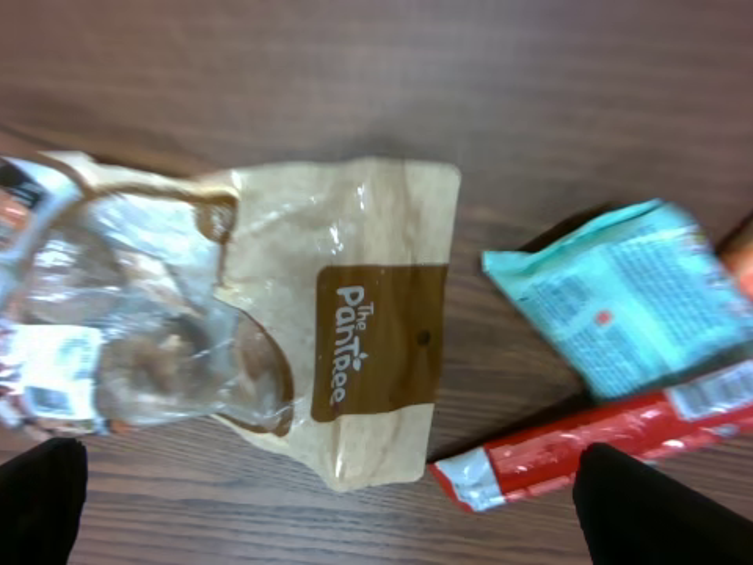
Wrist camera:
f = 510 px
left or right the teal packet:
Right.
